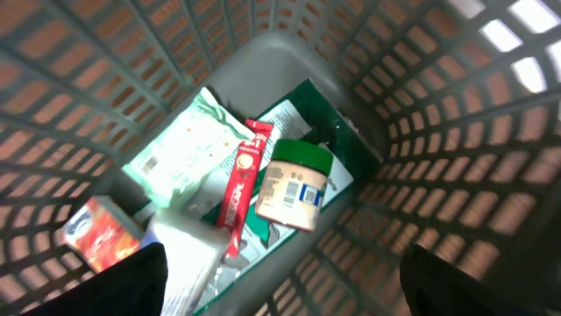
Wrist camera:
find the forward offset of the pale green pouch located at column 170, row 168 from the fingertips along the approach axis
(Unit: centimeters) 20.7
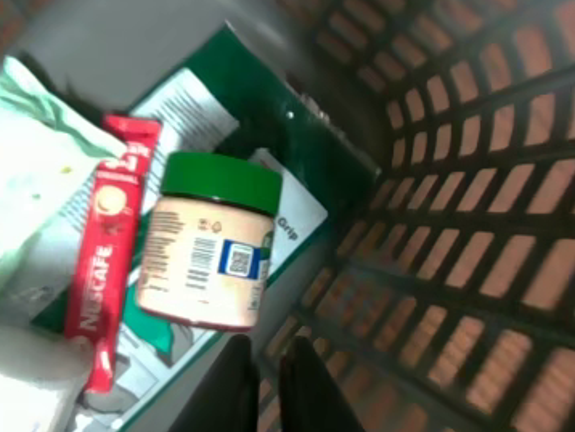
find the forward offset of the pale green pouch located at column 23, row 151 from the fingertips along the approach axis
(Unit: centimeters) 19.2
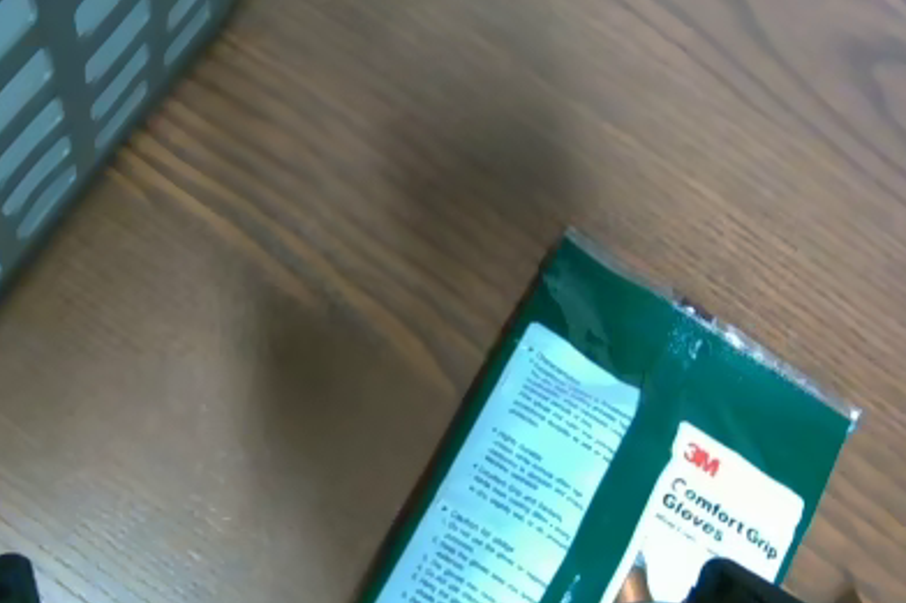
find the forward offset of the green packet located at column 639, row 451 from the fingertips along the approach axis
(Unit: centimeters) 16.2
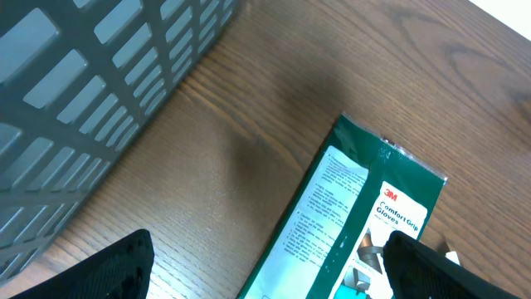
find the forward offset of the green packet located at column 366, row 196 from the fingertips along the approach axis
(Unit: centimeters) 15.8
